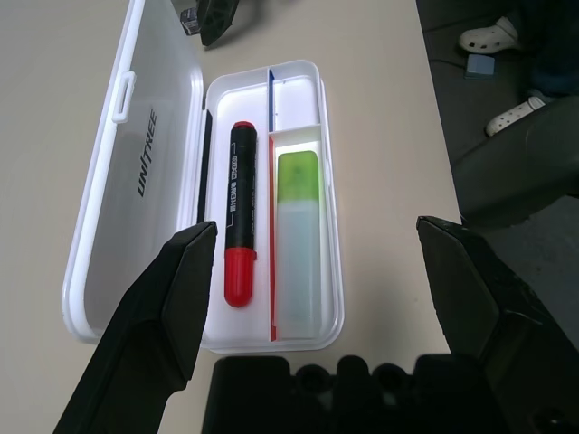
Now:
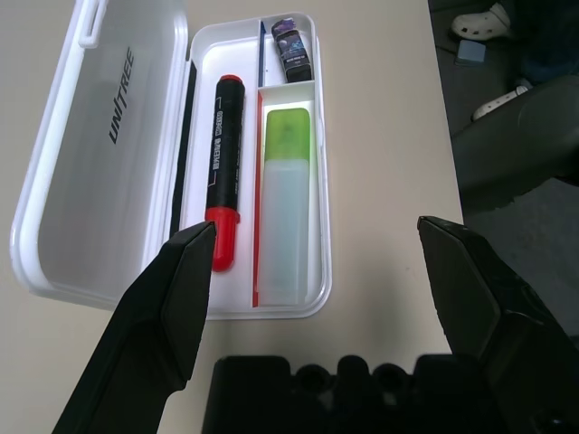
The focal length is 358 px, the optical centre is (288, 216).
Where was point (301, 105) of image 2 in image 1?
[309, 147]
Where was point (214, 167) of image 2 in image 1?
[231, 209]
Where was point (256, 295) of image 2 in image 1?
[274, 329]
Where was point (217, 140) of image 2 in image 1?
[233, 184]
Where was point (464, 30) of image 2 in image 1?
[471, 45]
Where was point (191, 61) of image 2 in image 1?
[207, 110]
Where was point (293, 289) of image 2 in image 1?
[308, 323]
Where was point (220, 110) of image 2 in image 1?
[235, 155]
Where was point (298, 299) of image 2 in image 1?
[313, 332]
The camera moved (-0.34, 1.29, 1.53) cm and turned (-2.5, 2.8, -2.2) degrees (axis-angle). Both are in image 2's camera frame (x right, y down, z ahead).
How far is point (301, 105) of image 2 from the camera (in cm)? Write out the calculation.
Same point in image 1: (309, 147)
Lens distortion: small
Without the rotation = (309, 147) rotated by (2.5, -2.8, 2.2) degrees = (295, 131)
Parallax in y = 131 - 105 = 26 px
Pixels from centre = 131 - 216 = -85 px
Depth = (focal length × move down - pixels from centre × move ahead) / parallax = (358 × 1.29 - (-85) × 1.53) / 26 = (461.82 - (-130.05)) / 26 = 591.87 / 26 = 22.8 cm
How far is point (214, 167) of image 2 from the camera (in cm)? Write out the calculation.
Same point in image 1: (231, 209)
Lens distortion: small
Without the rotation = (231, 209) rotated by (2.5, -2.8, 2.2) degrees = (213, 191)
Parallax in y = 191 - 167 = 24 px
Pixels from centre = 191 - 216 = -25 px
Depth = (focal length × move down - pixels from centre × move ahead) / parallax = (358 × 1.29 - (-25) × 1.53) / 24 = (461.82 - (-38.25)) / 24 = 500.07 / 24 = 20.8 cm
